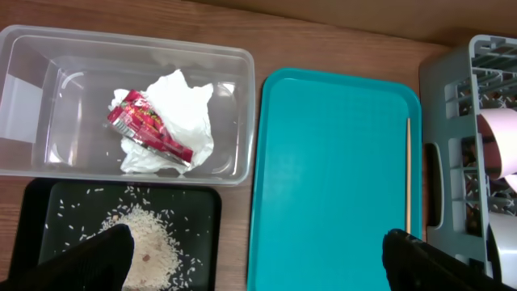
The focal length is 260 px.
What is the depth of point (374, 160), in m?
0.480
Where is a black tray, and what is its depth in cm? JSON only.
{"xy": [40, 211], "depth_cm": 38.2}
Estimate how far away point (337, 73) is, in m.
0.494
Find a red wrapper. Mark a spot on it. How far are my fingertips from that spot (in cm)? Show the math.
Where the fingertips would meet: at (256, 239), depth ≈ 9.5 cm
Red wrapper: at (146, 130), depth ≈ 38.0 cm
Ahead = object depth − fingertip depth = 38.0 − 9.5 = 28.5 cm
Right of the fingertips ≈ -16.2 cm
Down from the fingertips ≈ -5.7 cm
Total distance = √(ahead² + right² + down²) = √(28.5² + (-16.2)² + (-5.7)²) = 33.3 cm
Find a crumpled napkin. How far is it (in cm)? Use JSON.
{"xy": [182, 114], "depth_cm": 42.0}
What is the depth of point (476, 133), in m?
0.402
